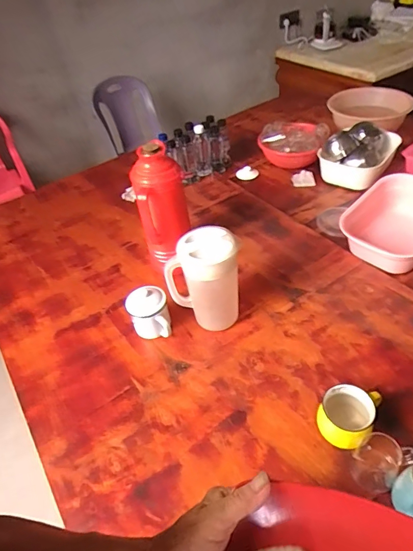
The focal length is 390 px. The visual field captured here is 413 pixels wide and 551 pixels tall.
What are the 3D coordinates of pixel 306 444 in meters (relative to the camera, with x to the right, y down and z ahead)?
(0.189, 0.319, 0.748)

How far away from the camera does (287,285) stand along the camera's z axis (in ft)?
3.496

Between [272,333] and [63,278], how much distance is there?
0.648 meters

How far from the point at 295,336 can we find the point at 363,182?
721 millimetres

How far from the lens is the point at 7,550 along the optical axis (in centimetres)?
33.3

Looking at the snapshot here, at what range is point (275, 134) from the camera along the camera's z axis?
5.136 ft

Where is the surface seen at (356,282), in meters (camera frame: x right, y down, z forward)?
(0.395, 0.019, 1.041)

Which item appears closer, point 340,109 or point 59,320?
point 59,320

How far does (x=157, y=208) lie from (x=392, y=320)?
62.8 centimetres

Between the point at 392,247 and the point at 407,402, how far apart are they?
499 mm

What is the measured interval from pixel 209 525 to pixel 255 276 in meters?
0.834

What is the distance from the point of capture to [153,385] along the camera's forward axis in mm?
878

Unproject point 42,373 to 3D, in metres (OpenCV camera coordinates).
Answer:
(-0.391, 0.232, 0.939)

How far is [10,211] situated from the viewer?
4.955 feet

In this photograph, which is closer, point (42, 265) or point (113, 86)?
point (42, 265)

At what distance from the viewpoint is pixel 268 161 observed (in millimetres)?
1619

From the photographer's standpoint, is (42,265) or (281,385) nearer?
(281,385)

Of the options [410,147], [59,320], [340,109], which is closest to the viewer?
[59,320]

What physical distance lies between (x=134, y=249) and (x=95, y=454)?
2.134ft

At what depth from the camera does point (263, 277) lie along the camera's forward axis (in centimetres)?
110.5

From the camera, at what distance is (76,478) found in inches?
29.48

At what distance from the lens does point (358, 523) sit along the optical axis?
31.9 centimetres

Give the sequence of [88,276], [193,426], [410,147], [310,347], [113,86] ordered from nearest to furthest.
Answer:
[193,426] < [310,347] < [88,276] < [410,147] < [113,86]
